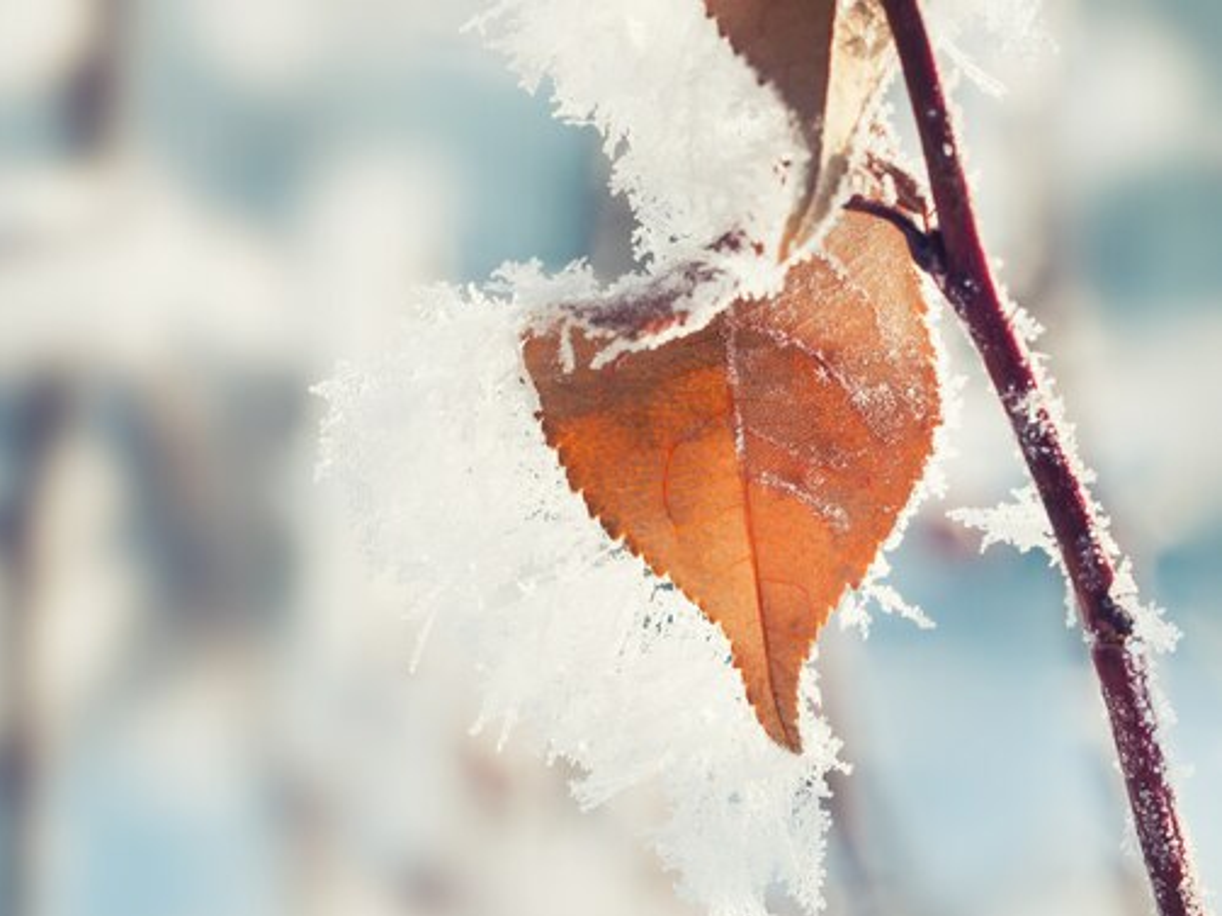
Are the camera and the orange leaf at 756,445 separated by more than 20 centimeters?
no
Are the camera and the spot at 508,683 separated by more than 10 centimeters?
yes
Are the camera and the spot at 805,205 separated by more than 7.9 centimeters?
yes
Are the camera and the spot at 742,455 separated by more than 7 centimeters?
yes
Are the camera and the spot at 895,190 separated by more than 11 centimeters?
yes
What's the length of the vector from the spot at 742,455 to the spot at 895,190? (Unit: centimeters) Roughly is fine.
approx 3 centimeters
